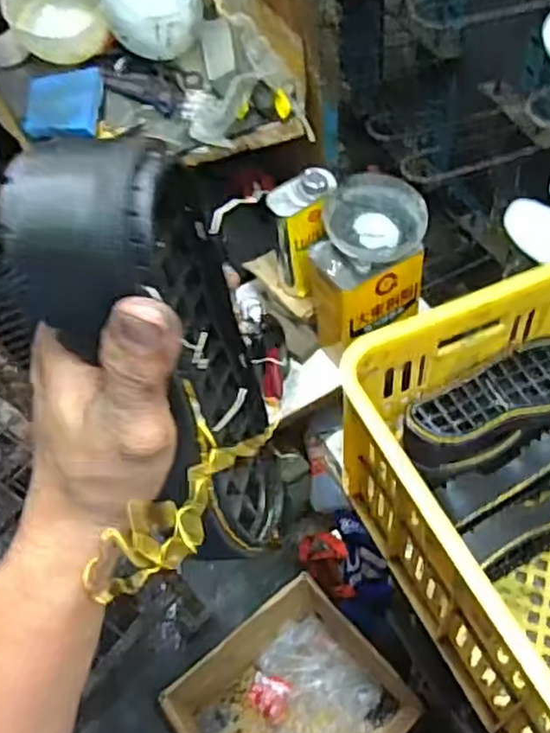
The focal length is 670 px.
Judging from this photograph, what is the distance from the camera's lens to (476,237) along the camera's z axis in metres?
1.496

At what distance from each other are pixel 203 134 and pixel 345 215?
259mm

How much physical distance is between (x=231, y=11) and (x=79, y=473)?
45.57 inches

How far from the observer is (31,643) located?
1.061ft

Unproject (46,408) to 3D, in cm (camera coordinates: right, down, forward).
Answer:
(-9.7, 2.1, 31.7)

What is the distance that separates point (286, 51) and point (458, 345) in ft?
2.183

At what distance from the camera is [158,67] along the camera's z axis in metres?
1.187

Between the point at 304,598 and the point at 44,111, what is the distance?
96.1 centimetres

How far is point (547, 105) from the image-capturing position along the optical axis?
3.889 feet

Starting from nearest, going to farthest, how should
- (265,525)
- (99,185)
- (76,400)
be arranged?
(99,185) < (76,400) < (265,525)

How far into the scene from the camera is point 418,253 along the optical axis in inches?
40.40

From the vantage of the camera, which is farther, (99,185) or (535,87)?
(535,87)

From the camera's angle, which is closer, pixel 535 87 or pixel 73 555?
pixel 73 555

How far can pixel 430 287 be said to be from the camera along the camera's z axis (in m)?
1.517

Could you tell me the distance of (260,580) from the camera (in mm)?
1453

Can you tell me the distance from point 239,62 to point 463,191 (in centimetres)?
61.0

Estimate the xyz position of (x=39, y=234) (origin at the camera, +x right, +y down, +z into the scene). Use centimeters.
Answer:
(-8.2, -4.6, 26.8)

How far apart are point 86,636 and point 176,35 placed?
40.55 inches

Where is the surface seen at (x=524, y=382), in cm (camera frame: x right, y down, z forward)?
(29.7, 2.1, 76.0)

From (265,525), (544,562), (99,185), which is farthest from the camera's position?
(544,562)

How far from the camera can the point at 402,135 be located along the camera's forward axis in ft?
5.089

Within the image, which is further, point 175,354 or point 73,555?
point 73,555

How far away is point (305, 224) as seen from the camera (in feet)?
3.468
